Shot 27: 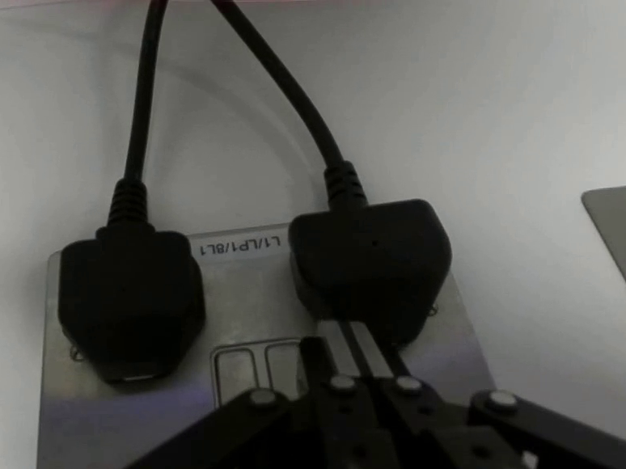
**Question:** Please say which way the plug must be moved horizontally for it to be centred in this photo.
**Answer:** right

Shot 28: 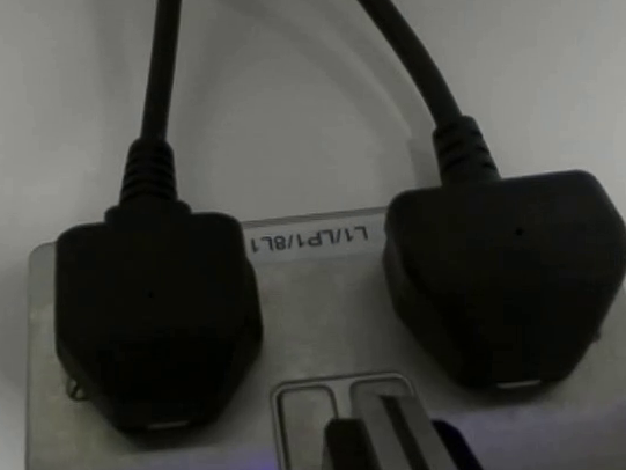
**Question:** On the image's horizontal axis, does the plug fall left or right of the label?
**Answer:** right

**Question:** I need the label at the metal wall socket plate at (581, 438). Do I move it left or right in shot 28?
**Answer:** right

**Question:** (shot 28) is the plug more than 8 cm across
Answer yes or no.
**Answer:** No.

